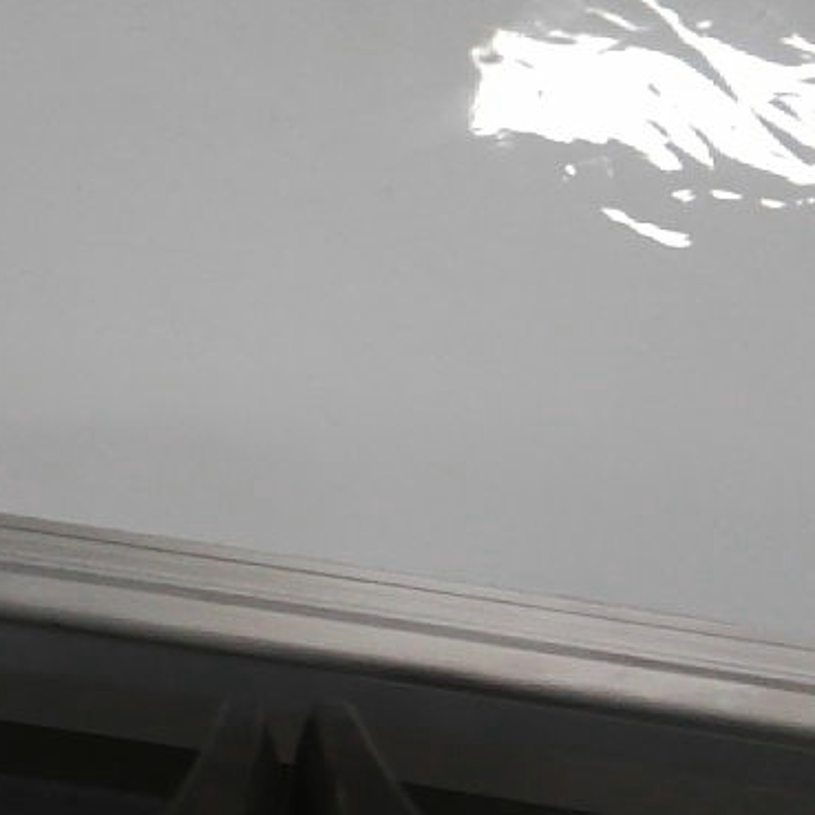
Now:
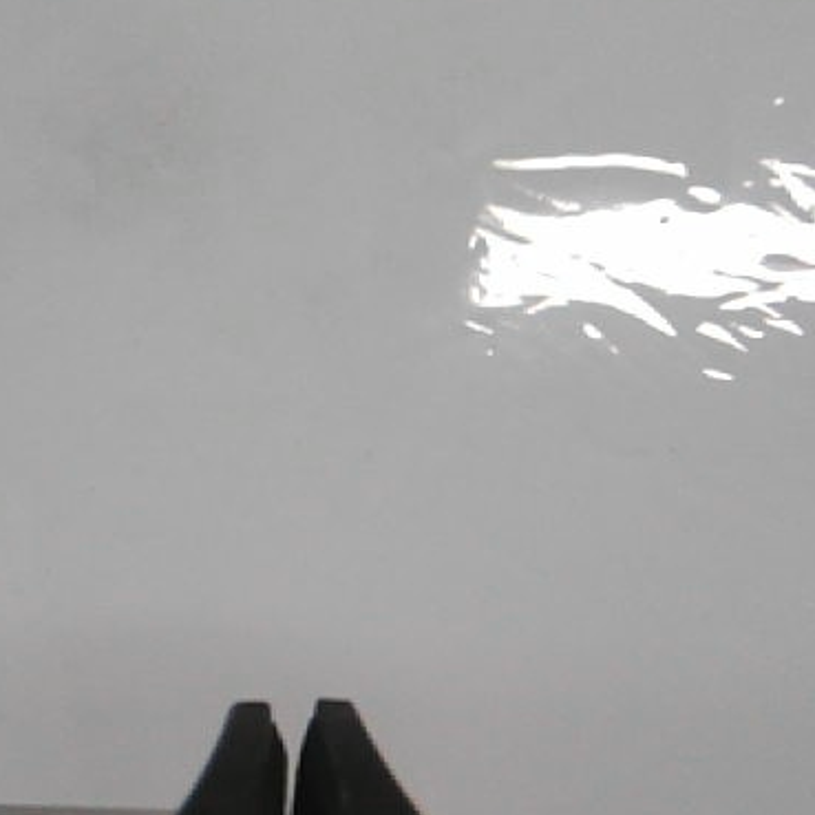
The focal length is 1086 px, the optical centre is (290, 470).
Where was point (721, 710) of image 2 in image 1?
[720, 497]
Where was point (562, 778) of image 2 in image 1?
[545, 547]
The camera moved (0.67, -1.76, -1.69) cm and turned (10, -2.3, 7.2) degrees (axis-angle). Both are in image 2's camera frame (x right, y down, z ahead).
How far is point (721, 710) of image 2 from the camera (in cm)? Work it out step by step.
Same point in image 1: (720, 497)
Lens distortion: small
Without the rotation = (720, 497) rotated by (-10, 2.3, -7.2) degrees = (791, 632)
Disparity in y = 632 - 710 = -78 px
Pixels from centre = 632 - 470 = 162 px
Depth = (focal length * move down - pixels from centre * move ahead) / disparity = (1086 * (-1.76) - 162 * (-1.69)) / (-78) = (-1911.36 - (-273.78)) / (-78) = -1637.58 / (-78) = 21.0 cm
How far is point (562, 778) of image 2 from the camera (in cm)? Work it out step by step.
Same point in image 1: (545, 547)
Lens distortion: small
Without the rotation = (545, 547) rotated by (-10, 2.3, -7.2) degrees = (619, 706)
Disparity in y = 706 - 778 = -72 px
Pixels from centre = 706 - 470 = 236 px
Depth = (focal length * move down - pixels from centre * move ahead) / disparity = (1086 * (-1.76) - 236 * (-1.69)) / (-72) = (-1911.36 - (-398.84)) / (-72) = -1512.52 / (-72) = 21.0 cm
